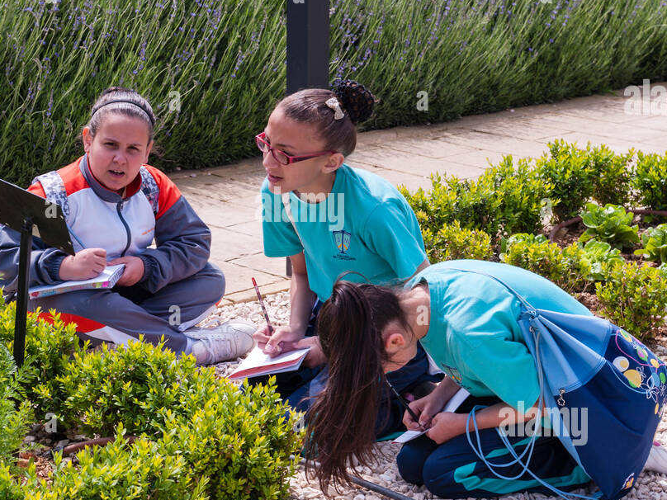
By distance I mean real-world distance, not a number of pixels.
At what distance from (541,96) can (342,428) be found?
6.81m

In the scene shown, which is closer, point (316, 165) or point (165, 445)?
point (165, 445)

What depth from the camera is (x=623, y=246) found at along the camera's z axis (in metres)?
5.47

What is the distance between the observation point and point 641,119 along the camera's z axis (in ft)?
28.9

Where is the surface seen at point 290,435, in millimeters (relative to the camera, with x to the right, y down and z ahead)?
(-120, 511, 3153)

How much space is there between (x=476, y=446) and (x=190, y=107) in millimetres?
4336

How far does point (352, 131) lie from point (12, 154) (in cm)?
324

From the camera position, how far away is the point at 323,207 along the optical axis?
145 inches

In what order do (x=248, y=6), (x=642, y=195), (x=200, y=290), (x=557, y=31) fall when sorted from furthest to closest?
(x=557, y=31)
(x=248, y=6)
(x=642, y=195)
(x=200, y=290)

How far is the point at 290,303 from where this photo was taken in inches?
155

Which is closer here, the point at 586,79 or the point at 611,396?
the point at 611,396

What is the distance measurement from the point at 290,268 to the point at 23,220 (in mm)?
1823

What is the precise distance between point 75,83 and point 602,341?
4195 millimetres

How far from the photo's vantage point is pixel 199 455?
2.91 metres

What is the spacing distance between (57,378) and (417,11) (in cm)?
591

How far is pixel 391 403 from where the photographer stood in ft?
12.3

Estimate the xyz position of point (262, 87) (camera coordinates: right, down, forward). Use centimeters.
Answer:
(-46, -107, 750)

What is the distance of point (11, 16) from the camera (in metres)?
6.46

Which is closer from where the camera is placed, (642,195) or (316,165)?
(316,165)

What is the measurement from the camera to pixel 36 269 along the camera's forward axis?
3907mm

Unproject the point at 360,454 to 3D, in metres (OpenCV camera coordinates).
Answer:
(0.07, 0.54, 3.04)

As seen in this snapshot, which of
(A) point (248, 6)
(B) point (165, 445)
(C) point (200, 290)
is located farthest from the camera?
(A) point (248, 6)

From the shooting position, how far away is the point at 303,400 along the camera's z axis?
3642 mm
